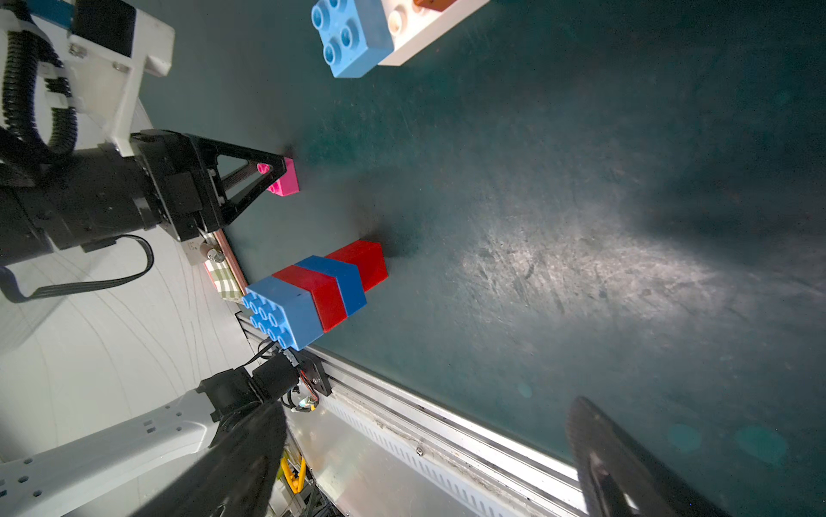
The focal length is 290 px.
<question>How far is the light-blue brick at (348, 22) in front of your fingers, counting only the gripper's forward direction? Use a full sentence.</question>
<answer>To be level with the light-blue brick at (348, 22), the gripper must still advance 11.1 centimeters.</answer>
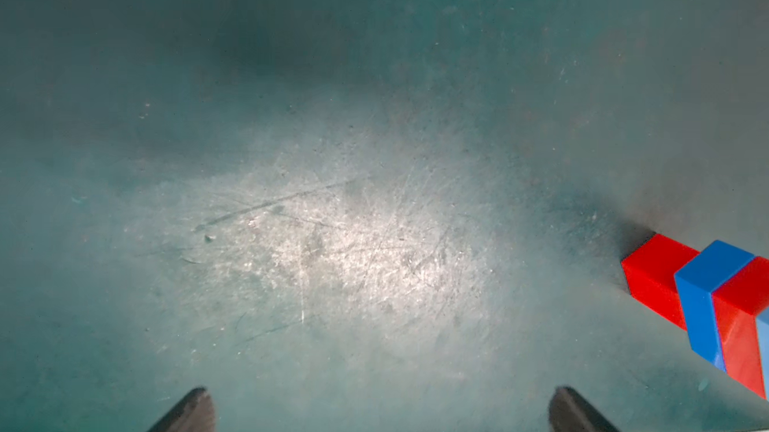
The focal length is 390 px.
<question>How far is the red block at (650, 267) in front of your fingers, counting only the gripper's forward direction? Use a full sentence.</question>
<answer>To be level with the red block at (650, 267), the gripper must still advance 12.7 centimeters.</answer>
